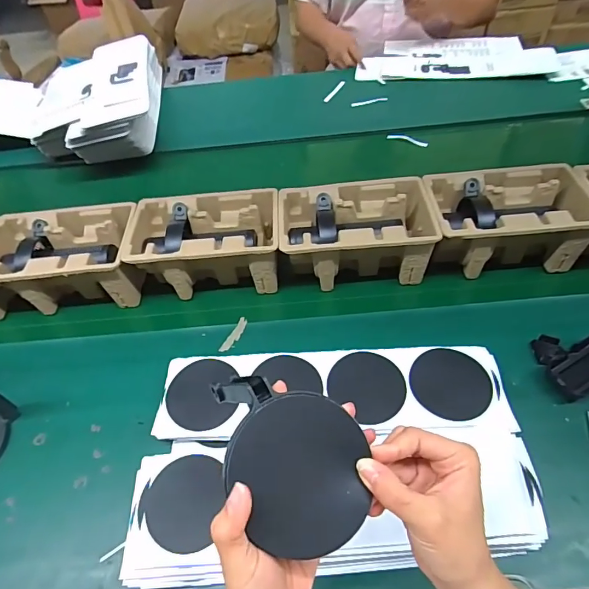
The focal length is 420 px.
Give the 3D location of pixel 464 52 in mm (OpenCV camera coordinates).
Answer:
(470, -670, 1160)

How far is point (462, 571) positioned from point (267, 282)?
45.8cm

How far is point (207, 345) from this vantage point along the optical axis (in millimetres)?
610

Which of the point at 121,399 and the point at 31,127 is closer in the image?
the point at 121,399

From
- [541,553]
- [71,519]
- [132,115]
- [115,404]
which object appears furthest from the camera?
[132,115]

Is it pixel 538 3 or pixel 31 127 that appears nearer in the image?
pixel 31 127

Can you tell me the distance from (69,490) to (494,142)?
1444 millimetres

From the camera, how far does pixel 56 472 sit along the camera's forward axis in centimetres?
51.4

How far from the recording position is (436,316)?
0.645 m

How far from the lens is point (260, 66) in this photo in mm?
2282

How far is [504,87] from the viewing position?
3.405 feet

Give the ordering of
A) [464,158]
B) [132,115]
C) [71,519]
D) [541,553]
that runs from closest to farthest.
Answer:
[541,553] → [71,519] → [132,115] → [464,158]

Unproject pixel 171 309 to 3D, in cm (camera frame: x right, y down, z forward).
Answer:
(-20.4, 2.4, 69.4)

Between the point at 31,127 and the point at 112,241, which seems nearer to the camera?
the point at 112,241

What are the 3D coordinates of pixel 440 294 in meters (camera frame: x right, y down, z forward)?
(0.236, 0.000, 0.678)

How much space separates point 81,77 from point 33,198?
0.698 m

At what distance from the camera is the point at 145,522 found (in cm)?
43.9

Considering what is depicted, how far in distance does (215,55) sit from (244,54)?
156 millimetres

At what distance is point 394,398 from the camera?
0.502m

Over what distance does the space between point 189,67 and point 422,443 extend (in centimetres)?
252.4

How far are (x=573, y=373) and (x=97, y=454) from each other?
1.971ft

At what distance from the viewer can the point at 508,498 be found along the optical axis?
441 millimetres

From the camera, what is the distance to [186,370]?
0.541 metres
